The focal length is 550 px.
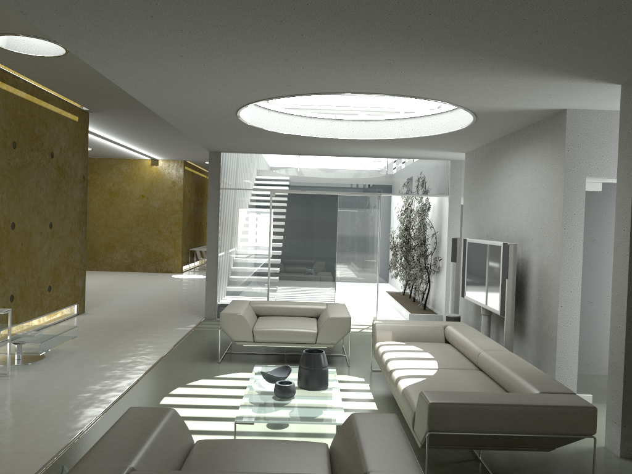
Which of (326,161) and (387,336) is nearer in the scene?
(387,336)

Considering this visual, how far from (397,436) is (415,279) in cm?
708

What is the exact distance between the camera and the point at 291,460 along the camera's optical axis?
8.94 feet

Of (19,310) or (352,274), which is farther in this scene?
(352,274)

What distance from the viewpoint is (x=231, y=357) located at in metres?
6.44

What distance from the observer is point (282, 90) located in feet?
14.9

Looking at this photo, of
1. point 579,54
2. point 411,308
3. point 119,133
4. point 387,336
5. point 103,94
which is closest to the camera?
point 579,54

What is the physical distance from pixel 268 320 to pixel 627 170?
13.5 feet

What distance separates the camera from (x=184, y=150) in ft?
44.5

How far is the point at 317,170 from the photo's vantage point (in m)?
8.83

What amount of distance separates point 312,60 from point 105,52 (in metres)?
1.38

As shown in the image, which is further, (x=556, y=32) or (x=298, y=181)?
(x=298, y=181)

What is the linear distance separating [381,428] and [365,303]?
610 centimetres

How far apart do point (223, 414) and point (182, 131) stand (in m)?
3.72

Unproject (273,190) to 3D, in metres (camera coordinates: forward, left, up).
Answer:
(8.78, 0.68, 0.75)

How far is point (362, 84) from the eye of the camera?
4280 millimetres

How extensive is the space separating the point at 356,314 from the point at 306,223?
66.0 inches

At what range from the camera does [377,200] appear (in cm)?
882

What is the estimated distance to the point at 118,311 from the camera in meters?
9.24

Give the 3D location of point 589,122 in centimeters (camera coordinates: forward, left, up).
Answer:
(489, -245, 102)

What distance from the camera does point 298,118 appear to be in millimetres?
6781

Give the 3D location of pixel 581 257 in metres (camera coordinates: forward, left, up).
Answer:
(4.93, -2.39, -0.19)

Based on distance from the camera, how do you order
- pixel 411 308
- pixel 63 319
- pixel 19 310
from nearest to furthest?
pixel 19 310 → pixel 63 319 → pixel 411 308
